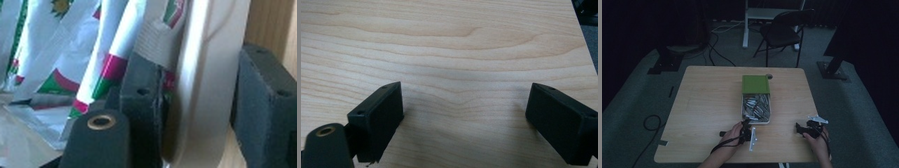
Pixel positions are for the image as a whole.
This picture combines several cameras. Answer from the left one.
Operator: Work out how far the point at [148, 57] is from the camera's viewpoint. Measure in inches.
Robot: roughly 3.5 inches
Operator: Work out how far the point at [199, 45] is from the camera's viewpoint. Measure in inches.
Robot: roughly 3.3 inches
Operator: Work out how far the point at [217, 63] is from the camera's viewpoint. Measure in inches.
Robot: roughly 3.4 inches
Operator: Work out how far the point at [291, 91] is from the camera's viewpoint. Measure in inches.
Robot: roughly 2.8 inches
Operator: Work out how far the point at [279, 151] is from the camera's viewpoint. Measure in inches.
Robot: roughly 3.0 inches
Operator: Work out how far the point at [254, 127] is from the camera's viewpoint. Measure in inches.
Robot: roughly 3.2 inches
